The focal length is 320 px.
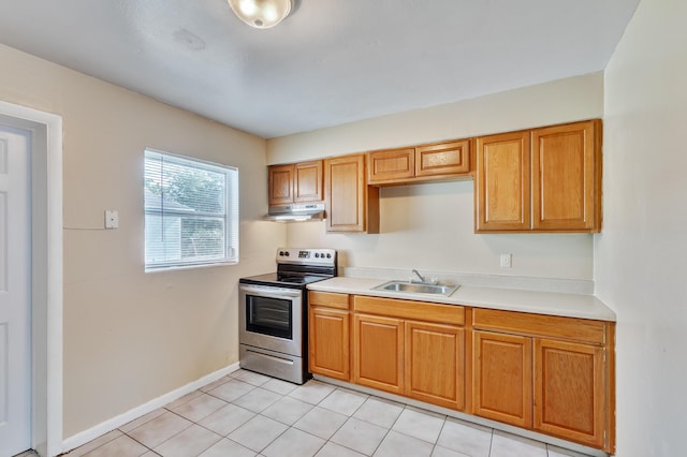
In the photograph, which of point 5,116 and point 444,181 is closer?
point 5,116

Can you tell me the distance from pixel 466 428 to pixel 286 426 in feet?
4.16

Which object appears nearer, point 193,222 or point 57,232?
point 57,232

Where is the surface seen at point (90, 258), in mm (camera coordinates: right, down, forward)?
(-1683, 197, 2117)

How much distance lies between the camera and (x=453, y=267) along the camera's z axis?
2855 mm

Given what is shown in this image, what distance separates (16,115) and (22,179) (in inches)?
16.2

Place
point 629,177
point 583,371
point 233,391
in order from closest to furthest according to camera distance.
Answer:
point 629,177 < point 583,371 < point 233,391

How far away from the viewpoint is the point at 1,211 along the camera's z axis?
192 centimetres

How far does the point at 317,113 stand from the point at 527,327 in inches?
91.9

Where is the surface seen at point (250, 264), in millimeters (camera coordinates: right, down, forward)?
(-989, 383, 3387)

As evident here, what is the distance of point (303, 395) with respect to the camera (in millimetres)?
2699

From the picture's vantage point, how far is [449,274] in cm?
287

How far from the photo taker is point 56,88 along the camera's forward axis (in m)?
1.98

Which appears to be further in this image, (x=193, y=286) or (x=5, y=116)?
(x=193, y=286)

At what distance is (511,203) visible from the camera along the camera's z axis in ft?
7.75

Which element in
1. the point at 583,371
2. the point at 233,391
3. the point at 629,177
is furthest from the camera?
the point at 233,391

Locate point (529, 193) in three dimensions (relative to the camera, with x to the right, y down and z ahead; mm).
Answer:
(1345, -252, 2297)

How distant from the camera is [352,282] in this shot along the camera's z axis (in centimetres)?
302

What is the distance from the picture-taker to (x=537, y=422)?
2031 mm

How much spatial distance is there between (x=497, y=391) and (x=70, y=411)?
278 cm

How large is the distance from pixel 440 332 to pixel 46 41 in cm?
301

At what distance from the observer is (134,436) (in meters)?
2.15

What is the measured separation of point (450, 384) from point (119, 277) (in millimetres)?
2505
